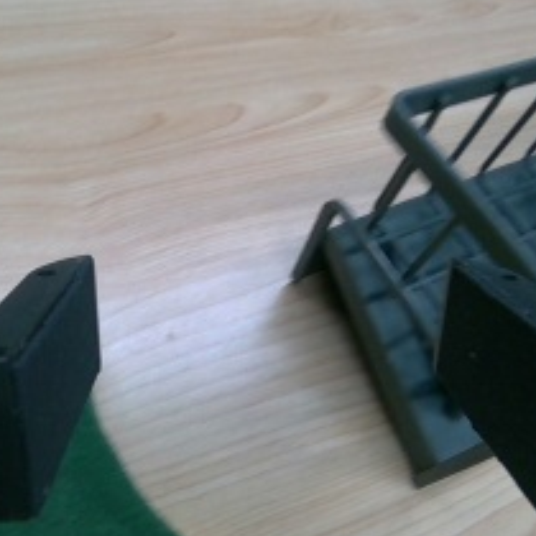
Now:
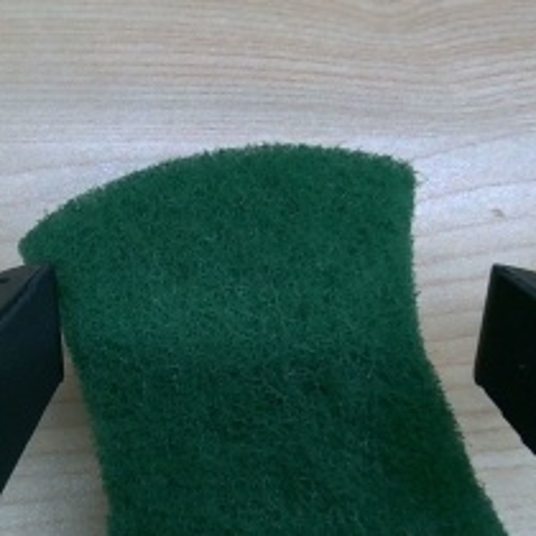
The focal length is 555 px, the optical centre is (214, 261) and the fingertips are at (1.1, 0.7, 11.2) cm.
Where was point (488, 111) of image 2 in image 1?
[158, 274]
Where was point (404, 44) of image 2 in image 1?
[100, 244]
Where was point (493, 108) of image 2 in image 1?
[161, 272]
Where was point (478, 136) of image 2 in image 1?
[154, 291]
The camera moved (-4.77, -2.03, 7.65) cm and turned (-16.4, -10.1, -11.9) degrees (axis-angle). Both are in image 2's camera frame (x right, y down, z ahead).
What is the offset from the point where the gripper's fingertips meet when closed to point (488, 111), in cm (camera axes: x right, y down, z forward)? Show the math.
Match in image 1: (158, 274)
Lens distortion: small
With the camera's turn undone = (158, 274) rotated by (16.4, 10.1, 11.9) degrees = (271, 111)
Disparity in x = 271 - 488 = -217 px
Pixels from centre = 271 - 214 = 57 px
Depth = (focal length * move right - pixels from centre * move ahead) / disparity = (555 * (-4.77) - 57 * 7.65) / (-217) = (-2647.35 - 436.05) / (-217) = -3083.4 / (-217) = 14.2 cm
Right of the camera = (x - centre x) * depth / focal length = (488 - 214) * 14.2 / 555 = 7.0 cm
Down from the camera = (y - centre y) * depth / focal length = (111 - 261) * 14.2 / 555 = -3.8 cm
Offset = (right, down, depth) - fingertips = (7.0, -3.8, 14.2) - (1.1, 0.7, 11.2) = (5.9, -4.5, 3.0) cm
Between the fingers? no
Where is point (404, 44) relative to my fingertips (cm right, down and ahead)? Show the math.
Match in image 1: (100, 244)
Lens distortion: small
With the camera's turn undone = (100, 244) rotated by (16.4, 10.1, 11.9) degrees = (219, 68)
Disparity in x = 219 - 404 = -185 px
Pixels from centre = 219 - 214 = 5 px
Depth = (focal length * move right - pixels from centre * move ahead) / disparity = (555 * (-4.77) - 5 * 7.65) / (-185) = (-2647.35 - 38.25) / (-185) = -2685.6 / (-185) = 14.5 cm
Right of the camera = (x - centre x) * depth / focal length = (404 - 214) * 14.5 / 555 = 5.0 cm
Down from the camera = (y - centre y) * depth / focal length = (44 - 261) * 14.5 / 555 = -5.7 cm
Offset = (right, down, depth) - fingertips = (5.0, -5.7, 14.5) - (1.1, 0.7, 11.2) = (3.9, -6.4, 3.3) cm
Between the fingers? no
